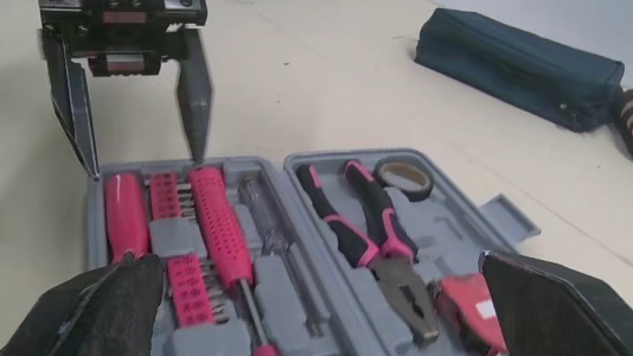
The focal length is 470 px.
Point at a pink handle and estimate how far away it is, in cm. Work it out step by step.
Pixel: (127, 229)
Edge pixels: (105, 219), (145, 214)
Size in the image = √((145 - 105)² + (219 - 214)²) = 40 px
Real size ≈ 2.1 cm
Depth = focal length · real size / size in the image = 470 · 2.1 / 40 = 24.7 cm
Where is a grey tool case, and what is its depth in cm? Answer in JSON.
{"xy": [356, 329], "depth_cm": 21.9}
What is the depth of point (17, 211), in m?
0.263
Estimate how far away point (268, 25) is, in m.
0.601
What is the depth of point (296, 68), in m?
0.501
